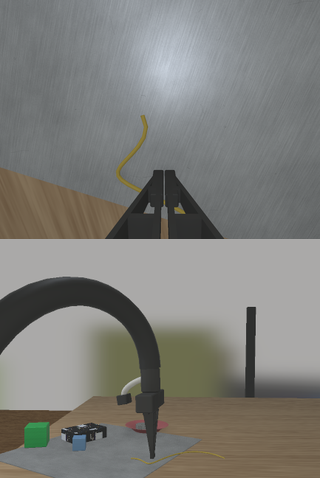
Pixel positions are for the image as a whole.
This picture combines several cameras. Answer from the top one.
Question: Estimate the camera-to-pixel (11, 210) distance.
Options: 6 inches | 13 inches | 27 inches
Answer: 6 inches

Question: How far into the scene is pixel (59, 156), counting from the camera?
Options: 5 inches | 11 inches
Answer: 5 inches

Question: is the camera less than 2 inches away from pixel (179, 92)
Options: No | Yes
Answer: No

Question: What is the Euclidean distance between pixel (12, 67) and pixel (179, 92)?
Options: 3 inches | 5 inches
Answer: 5 inches

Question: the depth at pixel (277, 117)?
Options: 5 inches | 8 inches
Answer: 5 inches

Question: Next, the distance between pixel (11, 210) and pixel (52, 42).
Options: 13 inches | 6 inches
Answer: 6 inches

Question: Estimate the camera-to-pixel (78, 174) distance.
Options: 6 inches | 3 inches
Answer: 6 inches

